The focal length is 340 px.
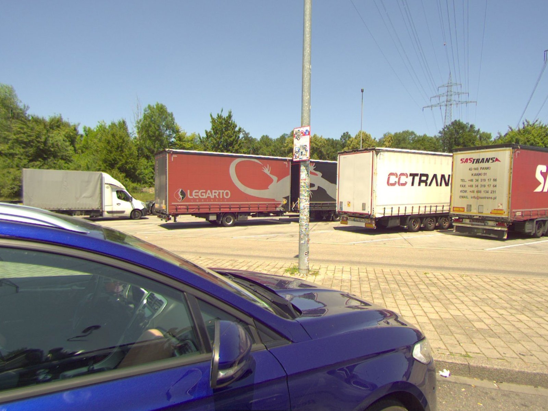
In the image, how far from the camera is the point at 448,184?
16481 mm

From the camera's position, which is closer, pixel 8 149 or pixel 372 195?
pixel 372 195

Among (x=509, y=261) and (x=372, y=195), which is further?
(x=372, y=195)

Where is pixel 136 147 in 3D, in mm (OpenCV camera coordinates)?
(-18283, -7451, 44051)

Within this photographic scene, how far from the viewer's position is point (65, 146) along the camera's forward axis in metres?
40.2

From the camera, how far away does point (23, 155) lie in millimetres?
34778

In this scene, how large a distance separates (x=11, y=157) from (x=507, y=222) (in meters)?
44.1

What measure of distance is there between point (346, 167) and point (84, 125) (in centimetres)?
3935

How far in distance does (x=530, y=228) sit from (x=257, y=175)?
1366 cm

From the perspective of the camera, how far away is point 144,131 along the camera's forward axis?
41381 mm

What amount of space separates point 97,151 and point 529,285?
40939 millimetres

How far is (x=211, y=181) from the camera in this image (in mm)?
18392

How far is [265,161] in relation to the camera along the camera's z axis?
20205 mm

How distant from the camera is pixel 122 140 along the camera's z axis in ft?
119

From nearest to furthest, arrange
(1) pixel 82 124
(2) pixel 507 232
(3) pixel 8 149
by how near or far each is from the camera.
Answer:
1. (2) pixel 507 232
2. (3) pixel 8 149
3. (1) pixel 82 124

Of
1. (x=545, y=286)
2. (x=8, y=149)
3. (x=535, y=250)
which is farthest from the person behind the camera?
(x=8, y=149)

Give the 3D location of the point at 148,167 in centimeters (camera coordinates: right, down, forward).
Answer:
(-1495, -426, 3943)

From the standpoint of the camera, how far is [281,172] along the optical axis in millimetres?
21039

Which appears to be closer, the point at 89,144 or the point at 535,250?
the point at 535,250

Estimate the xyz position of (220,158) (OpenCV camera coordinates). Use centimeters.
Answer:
(-300, -248, 1858)

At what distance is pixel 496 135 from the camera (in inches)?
1588

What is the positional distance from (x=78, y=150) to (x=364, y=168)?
122ft

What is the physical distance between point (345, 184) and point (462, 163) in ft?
17.7
